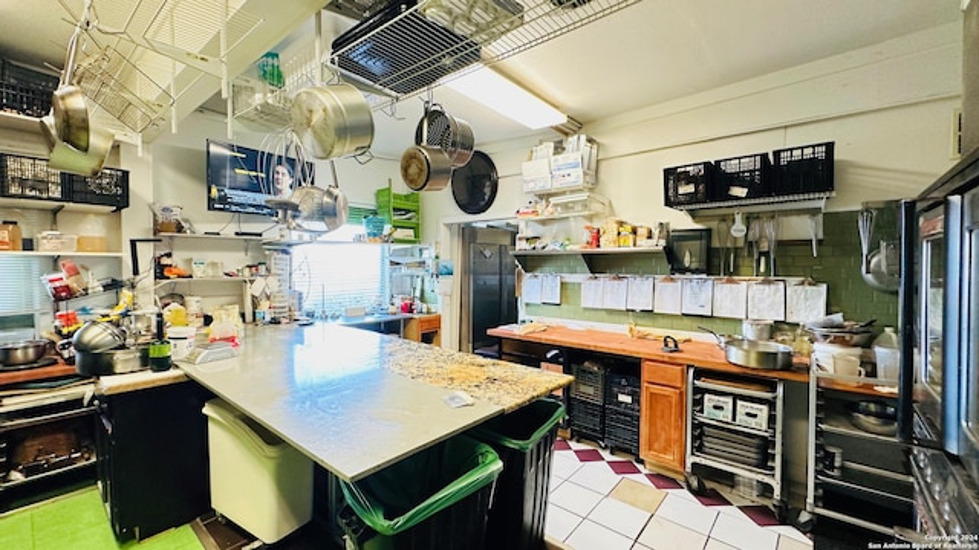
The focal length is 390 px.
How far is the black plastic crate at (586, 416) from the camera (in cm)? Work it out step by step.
Endpoints: (586, 400), (586, 440)
Actual size: about 31.8 cm
Size in the image = 440 - 400 = 40 px
Distance from the camera = focal length * actual size / size in the image = 390 * 31.8 / 40 = 310.1 cm
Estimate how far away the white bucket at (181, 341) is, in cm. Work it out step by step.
Endpoints: (181, 326), (181, 359)
Actual size: about 18.6 cm
Size in the image = 359 - 326 = 33 px
Distance from the camera = focal length * actual size / size in the image = 390 * 18.6 / 33 = 219.8 cm
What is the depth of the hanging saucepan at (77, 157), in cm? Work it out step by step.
Endpoints: (39, 125), (113, 144)
Actual size: about 32.4 cm
Size in the image = sqrt((113 - 39)^2 + (144 - 125)^2) = 76 px
Distance from the camera = focal length * actual size / size in the image = 390 * 32.4 / 76 = 166.3 cm
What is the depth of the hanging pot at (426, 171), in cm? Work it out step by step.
Endpoints: (399, 168), (453, 168)
Actual size: about 29.5 cm
Size in the image = 453 - 399 = 54 px
Distance from the camera = focal length * actual size / size in the image = 390 * 29.5 / 54 = 213.1 cm
